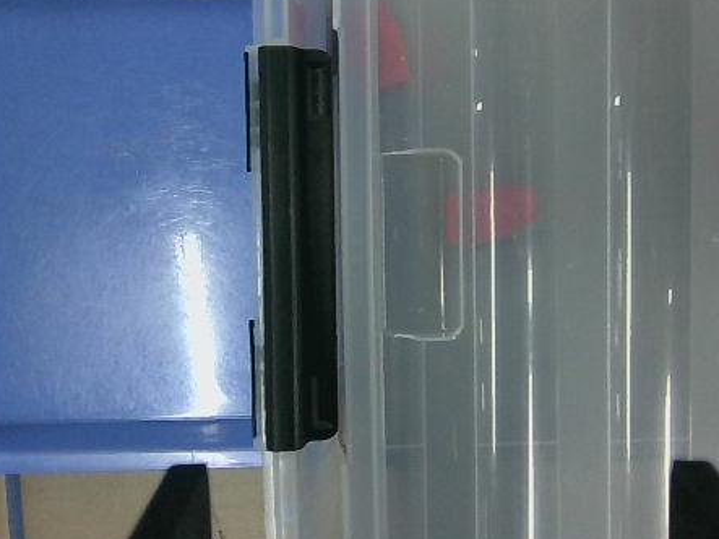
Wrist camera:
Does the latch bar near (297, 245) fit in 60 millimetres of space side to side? yes
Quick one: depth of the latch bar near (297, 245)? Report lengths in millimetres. 331 millimetres
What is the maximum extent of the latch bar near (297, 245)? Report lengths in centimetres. 17.8 centimetres
